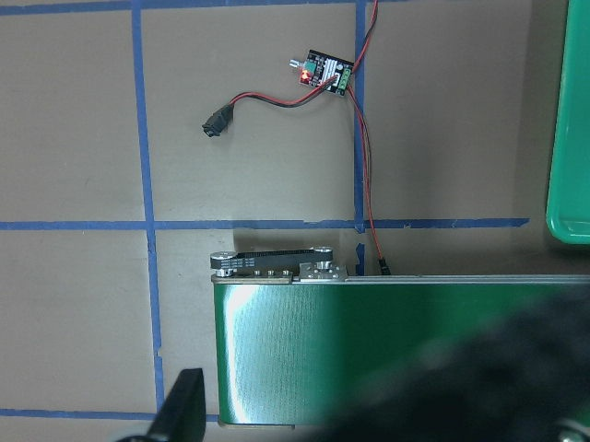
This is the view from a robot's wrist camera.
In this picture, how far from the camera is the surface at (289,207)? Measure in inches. 19.0in.
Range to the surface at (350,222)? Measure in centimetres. 48.1cm.
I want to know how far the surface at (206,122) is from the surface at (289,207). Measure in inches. 5.1in.
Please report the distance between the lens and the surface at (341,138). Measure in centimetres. 46.9cm.
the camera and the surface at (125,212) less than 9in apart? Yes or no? No.
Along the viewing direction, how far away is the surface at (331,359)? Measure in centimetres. 42.8cm.
